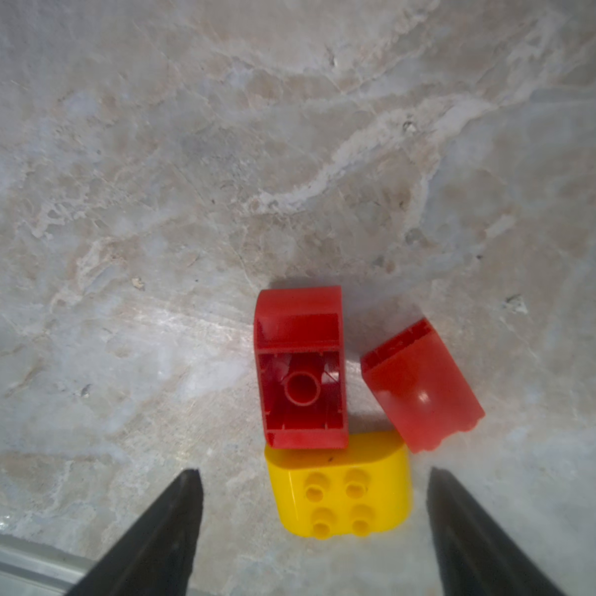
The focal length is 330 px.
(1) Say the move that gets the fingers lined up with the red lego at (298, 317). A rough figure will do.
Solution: left 0.01 metres, up 0.03 metres
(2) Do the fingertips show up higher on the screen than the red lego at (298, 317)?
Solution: no
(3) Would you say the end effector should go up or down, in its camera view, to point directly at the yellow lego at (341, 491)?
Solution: down
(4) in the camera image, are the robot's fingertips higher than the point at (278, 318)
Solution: no
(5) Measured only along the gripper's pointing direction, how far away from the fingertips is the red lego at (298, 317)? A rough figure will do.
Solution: roughly 0.04 metres
